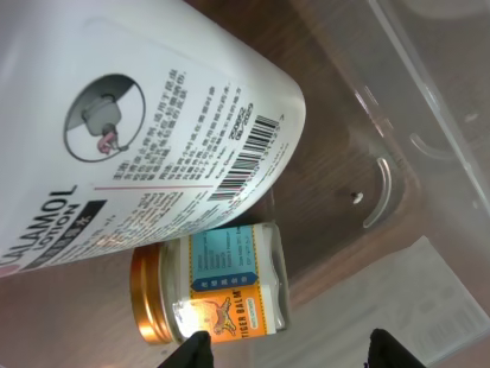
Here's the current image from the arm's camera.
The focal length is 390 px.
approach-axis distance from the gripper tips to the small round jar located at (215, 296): 0.03 m
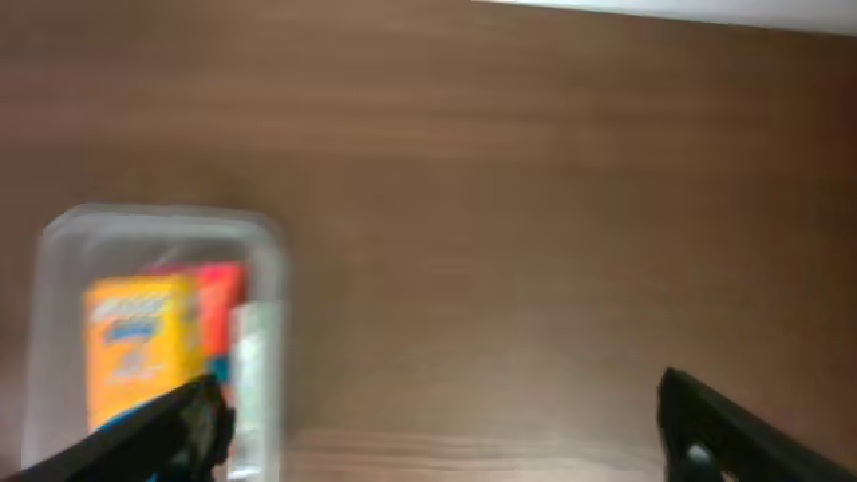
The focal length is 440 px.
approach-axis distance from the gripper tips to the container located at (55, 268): 0.17 m
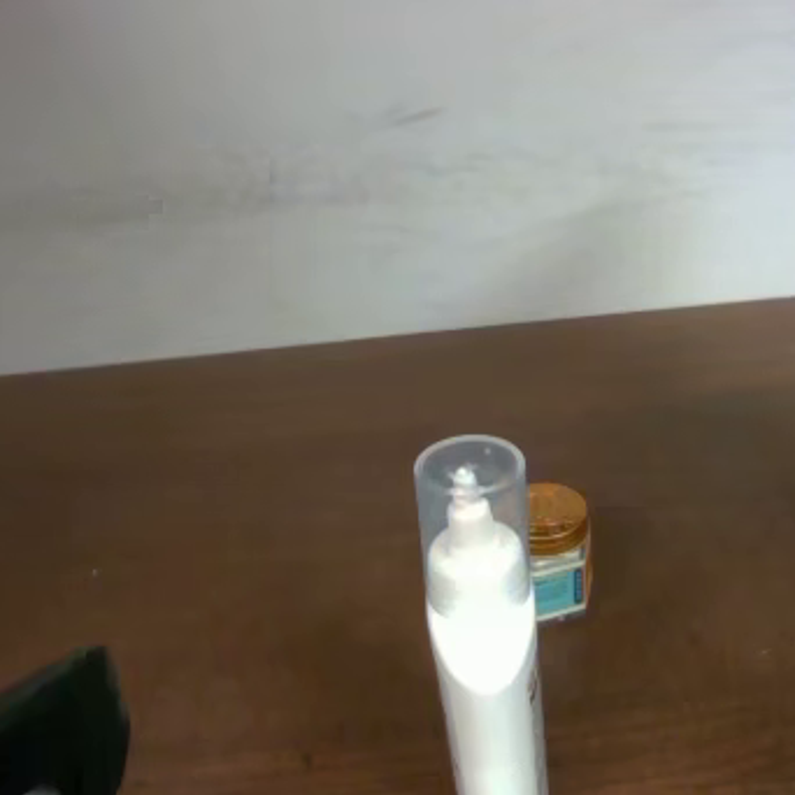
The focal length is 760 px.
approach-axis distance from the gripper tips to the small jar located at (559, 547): 0.18 m
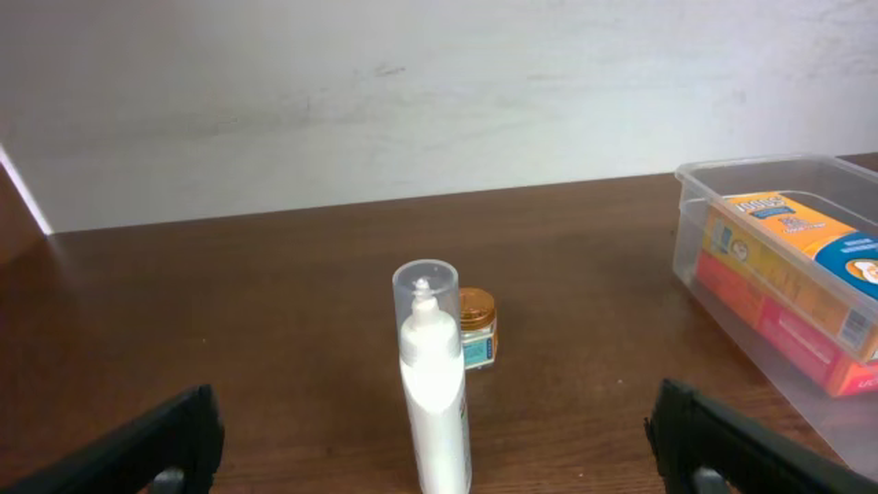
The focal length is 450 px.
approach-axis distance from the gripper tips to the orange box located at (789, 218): 0.23 m
